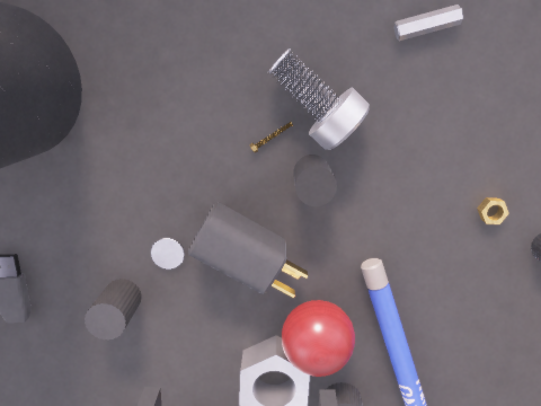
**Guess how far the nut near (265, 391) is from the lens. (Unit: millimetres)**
Roughly 282mm from the viewpoint.

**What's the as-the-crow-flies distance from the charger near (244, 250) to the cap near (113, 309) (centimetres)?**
That's roughly 7.5cm.

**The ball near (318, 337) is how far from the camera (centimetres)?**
It's about 23.9cm away.

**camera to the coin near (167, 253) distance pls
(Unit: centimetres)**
It's 26.6cm away.

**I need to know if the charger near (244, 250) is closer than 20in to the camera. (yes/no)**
yes

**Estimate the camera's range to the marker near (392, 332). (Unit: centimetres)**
26.5cm, roughly.

